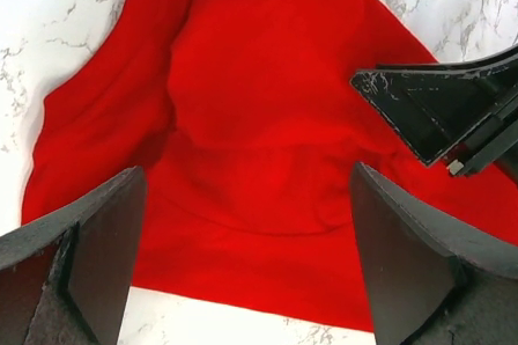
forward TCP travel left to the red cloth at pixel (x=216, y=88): 11 cm
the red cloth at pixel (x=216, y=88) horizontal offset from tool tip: left: 2 cm
